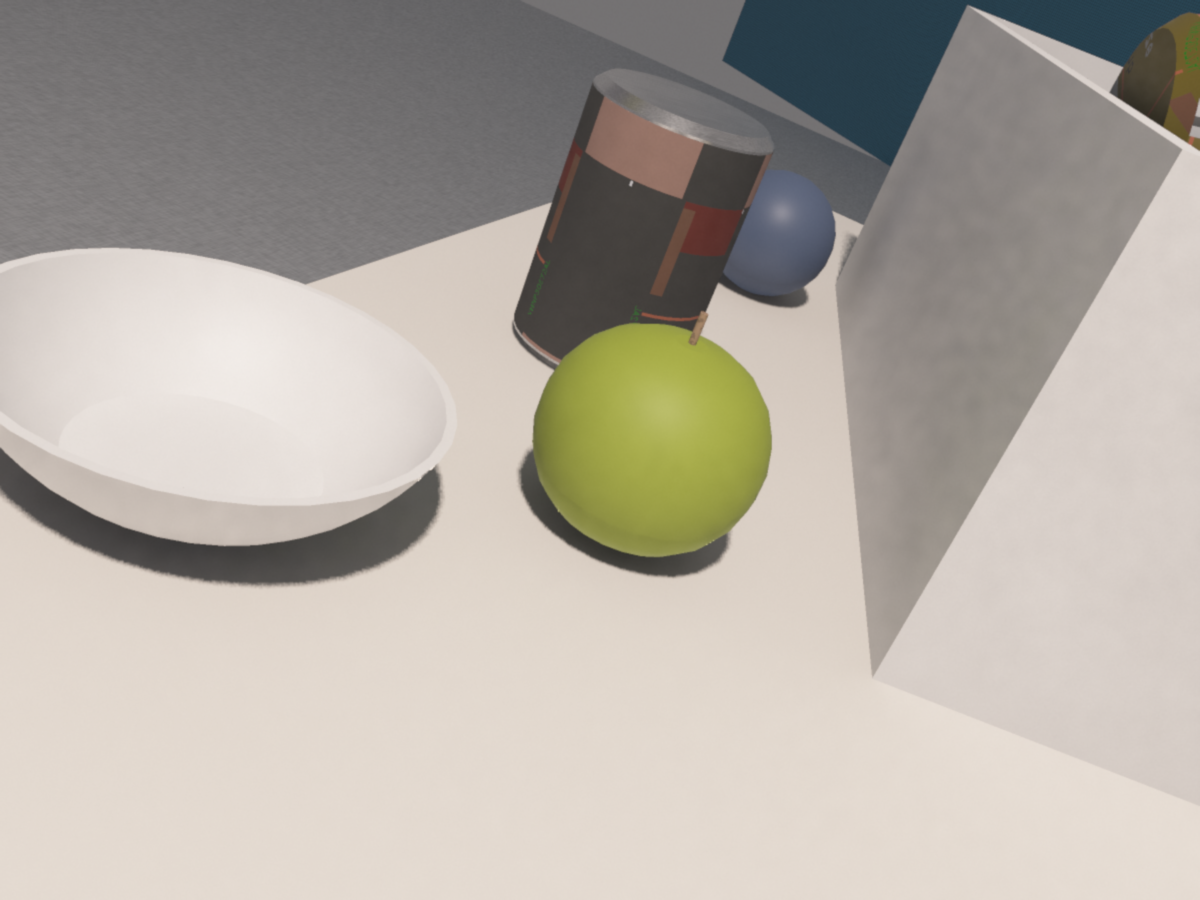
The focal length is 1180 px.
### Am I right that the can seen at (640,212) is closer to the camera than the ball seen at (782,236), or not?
yep

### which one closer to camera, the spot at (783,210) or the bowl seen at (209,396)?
the bowl seen at (209,396)

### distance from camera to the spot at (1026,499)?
approx. 325 millimetres

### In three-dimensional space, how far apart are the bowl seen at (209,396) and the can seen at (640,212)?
approx. 169 millimetres

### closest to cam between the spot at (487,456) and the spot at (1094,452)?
the spot at (1094,452)

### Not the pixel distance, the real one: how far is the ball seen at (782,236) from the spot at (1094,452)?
approx. 309 millimetres

